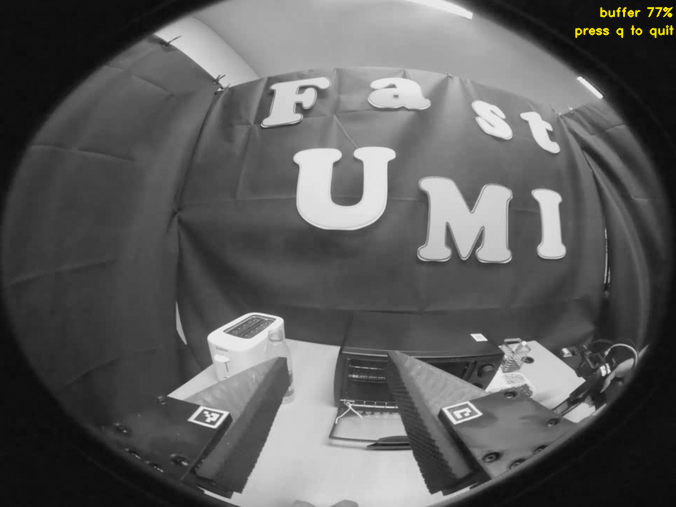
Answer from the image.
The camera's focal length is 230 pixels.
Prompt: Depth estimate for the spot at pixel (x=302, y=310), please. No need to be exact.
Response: Looks like 76 cm.

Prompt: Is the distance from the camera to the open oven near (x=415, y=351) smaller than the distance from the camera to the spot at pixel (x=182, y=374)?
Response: yes

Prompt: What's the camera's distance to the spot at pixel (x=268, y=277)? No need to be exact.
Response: The spot at pixel (x=268, y=277) sits about 76 cm away.

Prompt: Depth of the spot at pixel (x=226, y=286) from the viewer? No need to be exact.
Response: 79 cm from the camera.

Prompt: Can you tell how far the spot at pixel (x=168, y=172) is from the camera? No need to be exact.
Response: Its depth is about 63 cm.

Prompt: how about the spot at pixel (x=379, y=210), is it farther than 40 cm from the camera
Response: yes

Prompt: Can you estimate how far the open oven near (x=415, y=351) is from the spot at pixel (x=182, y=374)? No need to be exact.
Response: roughly 99 cm

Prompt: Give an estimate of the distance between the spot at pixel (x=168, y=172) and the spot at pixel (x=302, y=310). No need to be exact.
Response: That's roughly 80 cm.

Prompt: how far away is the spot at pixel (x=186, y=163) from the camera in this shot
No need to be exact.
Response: 71 cm from the camera.

